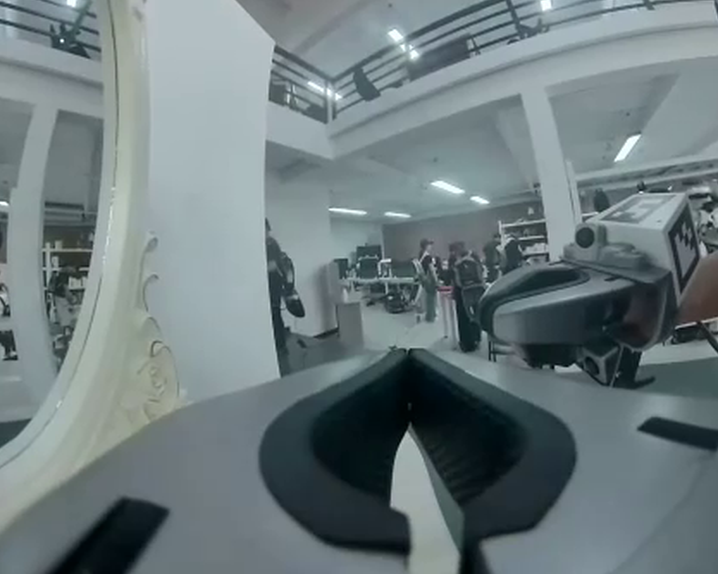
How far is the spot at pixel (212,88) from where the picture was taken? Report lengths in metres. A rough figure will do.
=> 0.58
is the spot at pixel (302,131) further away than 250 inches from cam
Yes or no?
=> no
